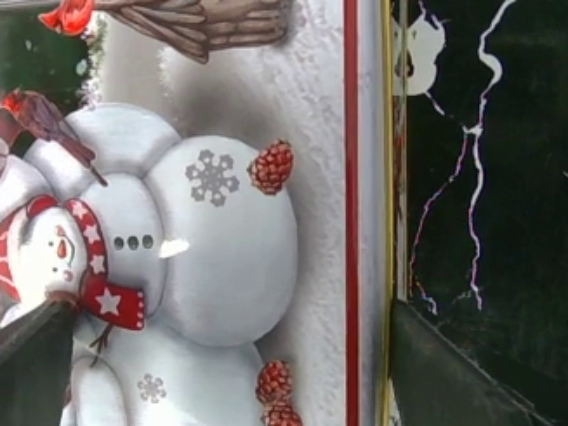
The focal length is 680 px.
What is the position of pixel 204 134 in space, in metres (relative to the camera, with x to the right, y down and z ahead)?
(-0.016, -0.015, 0.134)

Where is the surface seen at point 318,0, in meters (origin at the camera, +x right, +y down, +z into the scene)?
(0.006, -0.039, 0.126)

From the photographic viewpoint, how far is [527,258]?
18.5 centimetres

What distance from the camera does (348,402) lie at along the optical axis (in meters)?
0.14

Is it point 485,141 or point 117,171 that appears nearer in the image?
point 117,171

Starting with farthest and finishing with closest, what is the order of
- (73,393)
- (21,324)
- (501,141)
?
(501,141)
(73,393)
(21,324)

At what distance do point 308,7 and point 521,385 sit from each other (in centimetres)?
7.4

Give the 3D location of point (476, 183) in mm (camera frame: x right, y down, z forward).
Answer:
(51, -8, 185)

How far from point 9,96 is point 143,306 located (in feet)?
0.18

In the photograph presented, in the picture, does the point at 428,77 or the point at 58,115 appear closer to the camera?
the point at 58,115

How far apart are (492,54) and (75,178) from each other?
109 mm

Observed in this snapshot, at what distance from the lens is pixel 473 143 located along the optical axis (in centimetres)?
18.4

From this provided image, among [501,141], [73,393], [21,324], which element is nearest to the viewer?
[21,324]

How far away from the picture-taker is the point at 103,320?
146 millimetres

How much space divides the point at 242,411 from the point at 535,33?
0.382ft

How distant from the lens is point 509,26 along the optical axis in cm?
17.6

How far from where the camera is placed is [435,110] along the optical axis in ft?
0.61

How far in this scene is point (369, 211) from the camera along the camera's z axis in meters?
0.13

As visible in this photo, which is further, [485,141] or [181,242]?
[485,141]

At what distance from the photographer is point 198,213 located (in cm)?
13.7

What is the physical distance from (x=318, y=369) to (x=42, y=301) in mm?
63

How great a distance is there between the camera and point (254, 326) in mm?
138

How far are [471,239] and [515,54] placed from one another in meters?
0.05
